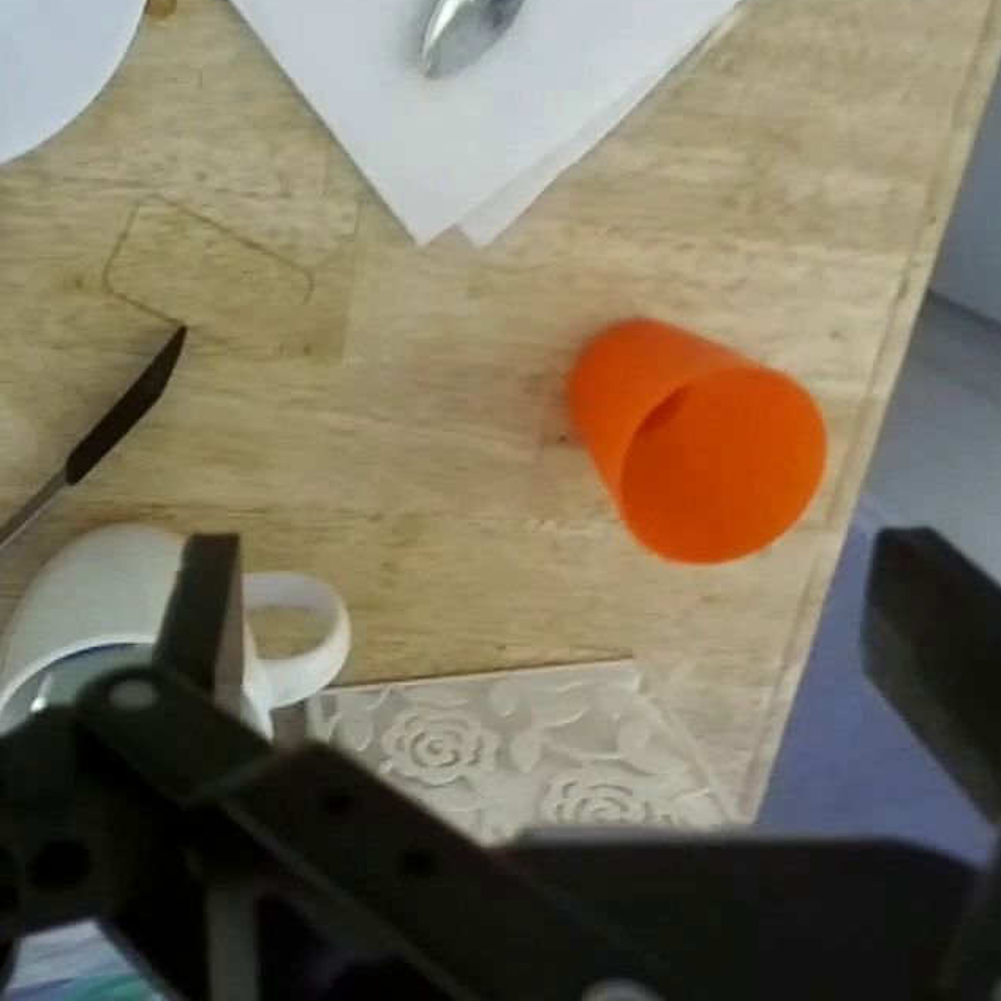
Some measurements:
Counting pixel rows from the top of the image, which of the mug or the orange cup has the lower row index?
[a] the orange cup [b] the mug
[a]
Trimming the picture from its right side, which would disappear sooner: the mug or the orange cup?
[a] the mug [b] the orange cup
[b]
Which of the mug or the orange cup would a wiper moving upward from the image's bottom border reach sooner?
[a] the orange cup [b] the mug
[b]
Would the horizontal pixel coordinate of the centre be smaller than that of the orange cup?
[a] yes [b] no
[a]
